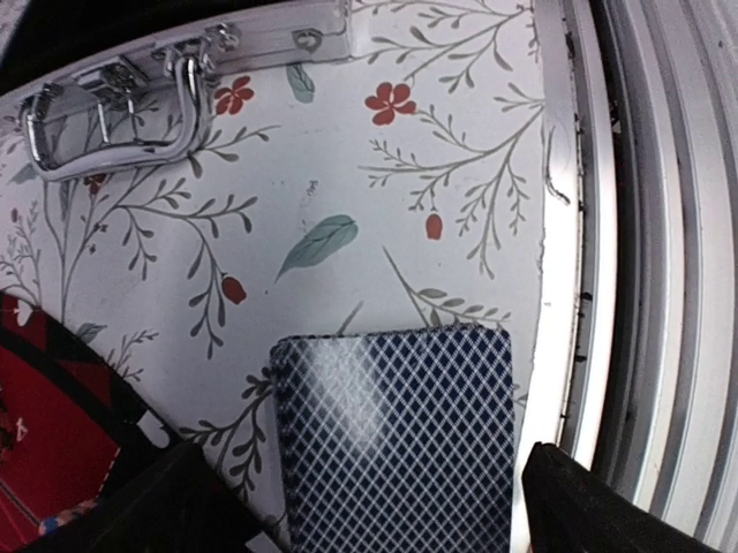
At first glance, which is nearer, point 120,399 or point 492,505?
point 492,505

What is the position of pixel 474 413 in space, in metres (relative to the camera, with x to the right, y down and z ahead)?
(0.028, 0.037, 0.095)

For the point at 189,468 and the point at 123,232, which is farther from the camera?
the point at 123,232

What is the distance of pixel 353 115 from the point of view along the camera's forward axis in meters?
0.13

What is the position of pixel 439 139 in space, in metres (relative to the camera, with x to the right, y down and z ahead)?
(0.025, -0.045, 0.128)

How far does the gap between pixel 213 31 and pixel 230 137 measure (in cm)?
4.1

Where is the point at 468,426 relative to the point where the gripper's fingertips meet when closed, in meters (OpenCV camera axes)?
(0.026, -0.011, 0.001)

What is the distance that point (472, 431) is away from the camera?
9.4 centimetres

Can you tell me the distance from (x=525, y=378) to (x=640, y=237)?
77 mm

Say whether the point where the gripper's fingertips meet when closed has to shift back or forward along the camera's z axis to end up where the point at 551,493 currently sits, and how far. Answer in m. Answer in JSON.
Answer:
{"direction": "back", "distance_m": 0.017}

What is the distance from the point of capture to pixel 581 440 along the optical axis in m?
0.12

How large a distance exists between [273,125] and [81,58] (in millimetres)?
94

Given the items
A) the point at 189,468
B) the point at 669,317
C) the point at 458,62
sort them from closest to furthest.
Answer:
1. the point at 189,468
2. the point at 669,317
3. the point at 458,62

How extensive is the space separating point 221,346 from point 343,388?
0.05m

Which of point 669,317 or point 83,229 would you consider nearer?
point 669,317

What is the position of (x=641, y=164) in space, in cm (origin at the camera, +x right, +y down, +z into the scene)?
(11.2, -4.4, 12.9)

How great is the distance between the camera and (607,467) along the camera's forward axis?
0.12m

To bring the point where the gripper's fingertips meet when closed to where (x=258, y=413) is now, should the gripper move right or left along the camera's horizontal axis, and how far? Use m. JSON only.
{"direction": "left", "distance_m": 0.036}

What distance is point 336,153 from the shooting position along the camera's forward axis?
0.13 metres

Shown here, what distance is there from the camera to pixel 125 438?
4.79 inches

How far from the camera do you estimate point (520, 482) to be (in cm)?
10.8

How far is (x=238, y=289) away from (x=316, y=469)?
0.06 metres

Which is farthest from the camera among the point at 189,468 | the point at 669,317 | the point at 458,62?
the point at 458,62

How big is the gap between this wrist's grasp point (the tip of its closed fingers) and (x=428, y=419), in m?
0.02

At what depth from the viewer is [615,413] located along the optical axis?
0.12m

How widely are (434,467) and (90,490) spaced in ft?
0.47

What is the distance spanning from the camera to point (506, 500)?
0.09 meters
